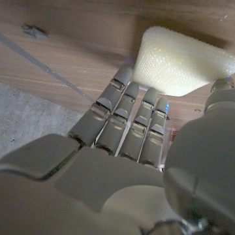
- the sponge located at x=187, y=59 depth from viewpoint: 0.096 metres
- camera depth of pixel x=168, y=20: 0.093 metres
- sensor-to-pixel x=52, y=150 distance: 0.070 metres
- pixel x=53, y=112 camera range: 0.638 metres
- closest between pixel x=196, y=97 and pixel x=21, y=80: pixel x=196, y=97
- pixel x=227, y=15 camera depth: 0.081 metres
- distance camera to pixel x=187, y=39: 0.090 metres
